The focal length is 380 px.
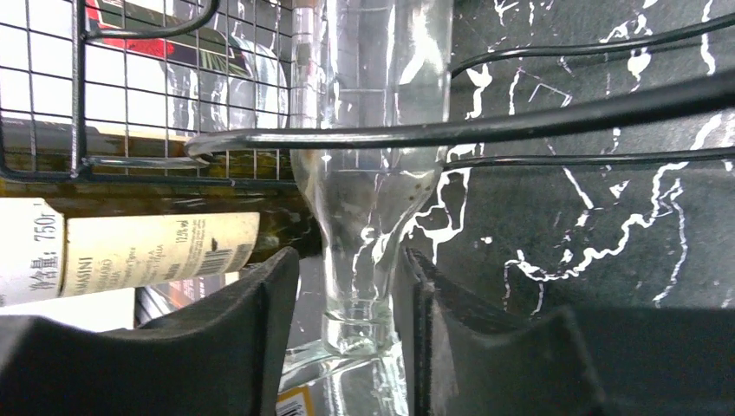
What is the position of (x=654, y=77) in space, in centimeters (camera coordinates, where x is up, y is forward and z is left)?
(4.3, 12.0, -9.3)

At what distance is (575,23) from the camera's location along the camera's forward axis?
0.135 meters

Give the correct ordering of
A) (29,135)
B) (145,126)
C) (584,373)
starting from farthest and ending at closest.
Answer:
(145,126) → (29,135) → (584,373)

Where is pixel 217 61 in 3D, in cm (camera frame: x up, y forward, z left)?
(8.8, 22.0, 8.9)

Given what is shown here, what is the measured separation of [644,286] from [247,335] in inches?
4.94

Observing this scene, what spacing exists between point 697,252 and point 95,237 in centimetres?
20.6

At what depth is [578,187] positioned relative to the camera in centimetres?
13.6

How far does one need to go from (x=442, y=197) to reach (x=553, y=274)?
58 mm

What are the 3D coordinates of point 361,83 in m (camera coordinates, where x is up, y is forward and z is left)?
(0.047, 0.137, 0.002)

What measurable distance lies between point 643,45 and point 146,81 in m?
0.214

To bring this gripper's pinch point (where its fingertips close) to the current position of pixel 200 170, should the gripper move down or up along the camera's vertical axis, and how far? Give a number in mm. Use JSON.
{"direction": "up", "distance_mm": 37}

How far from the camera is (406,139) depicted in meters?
0.078

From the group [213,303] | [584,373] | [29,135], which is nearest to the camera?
[584,373]

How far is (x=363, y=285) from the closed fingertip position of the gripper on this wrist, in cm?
1.5

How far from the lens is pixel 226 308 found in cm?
8.5

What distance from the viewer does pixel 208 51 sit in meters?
0.217

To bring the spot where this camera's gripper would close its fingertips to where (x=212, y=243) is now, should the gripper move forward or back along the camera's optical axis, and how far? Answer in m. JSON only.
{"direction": "forward", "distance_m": 0.027}

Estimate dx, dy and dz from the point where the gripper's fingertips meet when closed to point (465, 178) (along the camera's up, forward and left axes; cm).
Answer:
(3.3, 1.9, -5.1)

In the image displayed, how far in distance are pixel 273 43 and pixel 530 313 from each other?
240 millimetres

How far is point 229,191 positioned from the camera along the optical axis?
18.4 cm

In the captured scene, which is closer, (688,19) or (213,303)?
(213,303)

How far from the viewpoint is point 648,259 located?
0.123m

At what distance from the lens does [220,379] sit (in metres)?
0.070

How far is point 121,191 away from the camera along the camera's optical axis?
0.149 meters

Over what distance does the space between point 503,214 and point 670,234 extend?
56 millimetres

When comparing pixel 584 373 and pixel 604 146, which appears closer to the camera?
pixel 584 373

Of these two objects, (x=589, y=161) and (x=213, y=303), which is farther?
(x=589, y=161)
